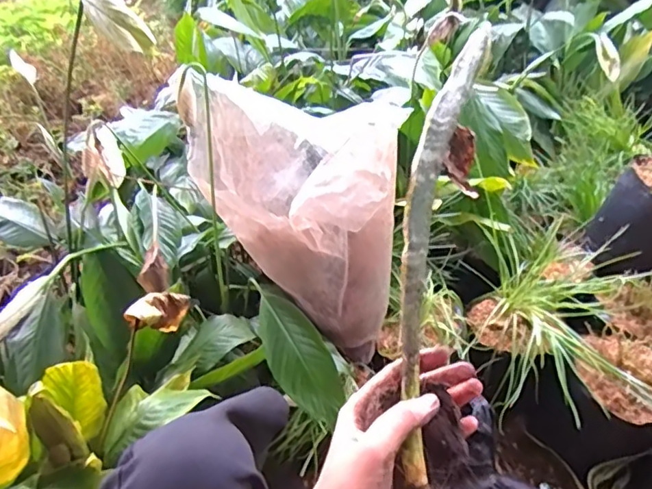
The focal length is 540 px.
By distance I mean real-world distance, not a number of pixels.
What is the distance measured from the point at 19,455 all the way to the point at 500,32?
4.079 feet

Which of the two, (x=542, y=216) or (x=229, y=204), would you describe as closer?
(x=229, y=204)

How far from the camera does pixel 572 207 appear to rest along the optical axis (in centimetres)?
103.5

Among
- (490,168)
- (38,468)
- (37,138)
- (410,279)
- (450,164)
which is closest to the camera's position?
(410,279)

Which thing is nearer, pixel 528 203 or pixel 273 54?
pixel 528 203

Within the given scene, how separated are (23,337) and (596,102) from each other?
1.157 metres

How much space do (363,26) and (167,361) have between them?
1020mm

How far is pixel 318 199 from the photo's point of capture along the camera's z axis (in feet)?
1.901

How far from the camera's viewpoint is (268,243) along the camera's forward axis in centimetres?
68.9

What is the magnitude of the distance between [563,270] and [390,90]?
0.452 meters

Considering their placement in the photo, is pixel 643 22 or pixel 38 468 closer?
pixel 38 468

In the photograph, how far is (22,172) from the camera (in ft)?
4.389

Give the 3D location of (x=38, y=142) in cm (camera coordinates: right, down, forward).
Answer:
(-76.6, -27.2, 143.4)

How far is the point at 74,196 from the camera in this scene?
2.326 feet

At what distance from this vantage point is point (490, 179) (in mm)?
894

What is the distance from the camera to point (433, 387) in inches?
14.11

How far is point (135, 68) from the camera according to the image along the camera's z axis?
4.898ft

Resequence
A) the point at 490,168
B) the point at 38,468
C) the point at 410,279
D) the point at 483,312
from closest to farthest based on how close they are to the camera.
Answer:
the point at 410,279 < the point at 38,468 < the point at 483,312 < the point at 490,168

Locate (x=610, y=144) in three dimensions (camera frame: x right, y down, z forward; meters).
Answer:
(0.575, -0.201, 1.089)

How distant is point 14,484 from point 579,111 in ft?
3.923

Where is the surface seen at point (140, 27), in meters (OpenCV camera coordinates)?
(-0.140, -0.165, 0.408)

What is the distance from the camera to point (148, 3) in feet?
7.523

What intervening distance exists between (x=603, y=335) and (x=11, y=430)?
76.0 cm
